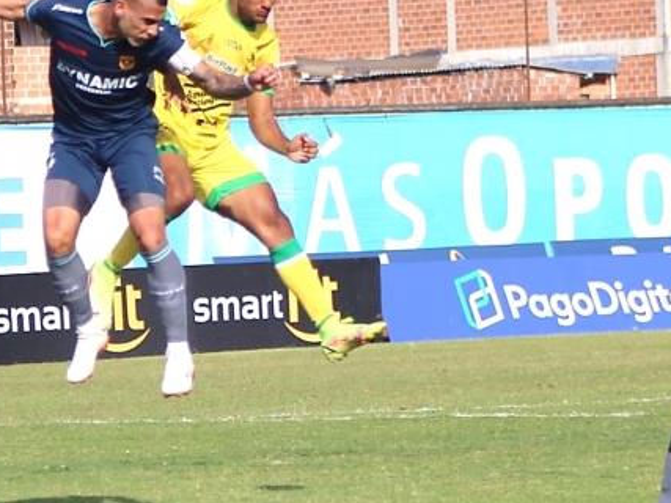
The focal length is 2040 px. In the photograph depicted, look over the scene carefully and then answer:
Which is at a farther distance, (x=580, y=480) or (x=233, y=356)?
(x=233, y=356)

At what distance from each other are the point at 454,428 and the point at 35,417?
13.5ft

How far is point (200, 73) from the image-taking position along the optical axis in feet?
32.3

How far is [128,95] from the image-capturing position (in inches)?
397

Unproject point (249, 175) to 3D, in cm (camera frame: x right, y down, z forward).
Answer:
(-45, -40, 1071)

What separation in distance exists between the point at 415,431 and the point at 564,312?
11462 millimetres

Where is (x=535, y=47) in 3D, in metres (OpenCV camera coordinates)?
(6.71, -6.85, 68.45)

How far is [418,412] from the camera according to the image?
17028 mm

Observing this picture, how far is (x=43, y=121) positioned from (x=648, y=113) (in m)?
8.78

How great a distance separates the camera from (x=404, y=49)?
71409 millimetres

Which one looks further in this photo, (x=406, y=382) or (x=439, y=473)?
(x=406, y=382)

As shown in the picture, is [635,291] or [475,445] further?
[635,291]

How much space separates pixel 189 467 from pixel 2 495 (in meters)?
1.85

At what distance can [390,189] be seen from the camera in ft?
93.7

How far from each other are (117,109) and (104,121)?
0.31 ft

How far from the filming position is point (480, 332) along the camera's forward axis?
26.3m

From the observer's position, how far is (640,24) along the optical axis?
66.5 metres

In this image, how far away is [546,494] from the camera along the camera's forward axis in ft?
36.9

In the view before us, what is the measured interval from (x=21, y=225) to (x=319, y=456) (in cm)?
1325

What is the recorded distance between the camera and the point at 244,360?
2408 centimetres

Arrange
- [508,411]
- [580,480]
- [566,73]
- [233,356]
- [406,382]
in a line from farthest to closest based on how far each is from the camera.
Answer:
[566,73]
[233,356]
[406,382]
[508,411]
[580,480]

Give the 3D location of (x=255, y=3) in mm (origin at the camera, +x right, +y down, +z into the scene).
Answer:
(-393, -1213, 10018)

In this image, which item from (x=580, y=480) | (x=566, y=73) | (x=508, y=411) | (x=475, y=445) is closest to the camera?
(x=580, y=480)
